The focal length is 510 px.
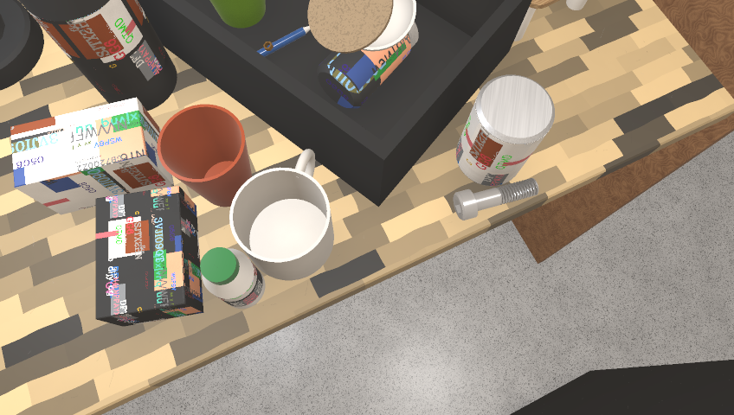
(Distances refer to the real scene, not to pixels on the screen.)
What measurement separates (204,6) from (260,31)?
0.08 m

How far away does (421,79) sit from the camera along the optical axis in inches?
23.73

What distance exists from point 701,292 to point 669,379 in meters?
0.63

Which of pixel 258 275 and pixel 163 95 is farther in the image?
pixel 163 95

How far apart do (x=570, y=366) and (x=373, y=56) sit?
3.540 feet

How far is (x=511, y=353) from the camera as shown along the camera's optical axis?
1.31m

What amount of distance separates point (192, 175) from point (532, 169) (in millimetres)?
370

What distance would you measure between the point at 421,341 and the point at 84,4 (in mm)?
1094

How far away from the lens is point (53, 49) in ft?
2.01

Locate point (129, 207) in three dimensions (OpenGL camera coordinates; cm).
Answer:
(-22.7, 0.0, -48.5)

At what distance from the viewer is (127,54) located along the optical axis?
1.646 ft

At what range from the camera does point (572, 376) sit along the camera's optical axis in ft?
4.24

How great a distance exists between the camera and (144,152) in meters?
0.48

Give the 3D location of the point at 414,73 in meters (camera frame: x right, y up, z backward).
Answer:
(0.056, 0.160, -0.605)

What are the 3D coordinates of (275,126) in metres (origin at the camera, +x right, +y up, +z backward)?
(-0.103, 0.091, -0.570)

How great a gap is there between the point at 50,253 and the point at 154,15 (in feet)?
0.90

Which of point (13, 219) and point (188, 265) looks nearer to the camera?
point (188, 265)

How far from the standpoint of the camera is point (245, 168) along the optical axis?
1.620ft

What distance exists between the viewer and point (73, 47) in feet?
1.55

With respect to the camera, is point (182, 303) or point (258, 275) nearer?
point (182, 303)

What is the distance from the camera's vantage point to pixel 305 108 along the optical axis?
466 millimetres

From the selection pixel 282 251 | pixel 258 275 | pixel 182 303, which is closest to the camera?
pixel 182 303

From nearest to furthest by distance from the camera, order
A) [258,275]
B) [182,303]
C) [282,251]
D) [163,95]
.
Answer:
1. [182,303]
2. [258,275]
3. [282,251]
4. [163,95]
